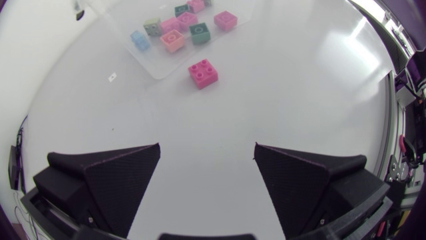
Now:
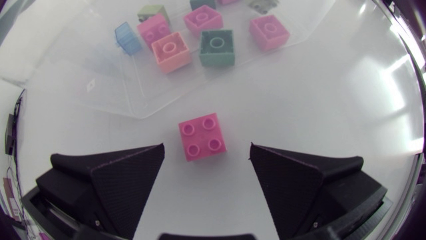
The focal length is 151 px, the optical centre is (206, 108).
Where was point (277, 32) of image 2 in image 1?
[230, 18]
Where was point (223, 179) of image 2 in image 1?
[221, 95]
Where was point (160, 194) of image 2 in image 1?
[183, 118]
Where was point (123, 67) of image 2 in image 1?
[138, 58]
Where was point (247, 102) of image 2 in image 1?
[222, 55]
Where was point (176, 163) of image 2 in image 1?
[190, 94]
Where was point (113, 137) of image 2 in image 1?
[141, 98]
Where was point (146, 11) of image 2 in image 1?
[149, 22]
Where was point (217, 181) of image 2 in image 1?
[218, 96]
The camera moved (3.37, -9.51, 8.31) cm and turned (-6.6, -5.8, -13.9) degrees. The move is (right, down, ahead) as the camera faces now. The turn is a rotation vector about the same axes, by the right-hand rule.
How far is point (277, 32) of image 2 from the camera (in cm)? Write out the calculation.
Match in image 1: (230, 18)
Lens distortion: too large to triangulate
Estimated depth ~ 12.7 cm
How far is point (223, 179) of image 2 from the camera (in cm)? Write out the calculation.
Match in image 1: (221, 95)
Lens distortion: too large to triangulate
Estimated depth ~ 11.9 cm
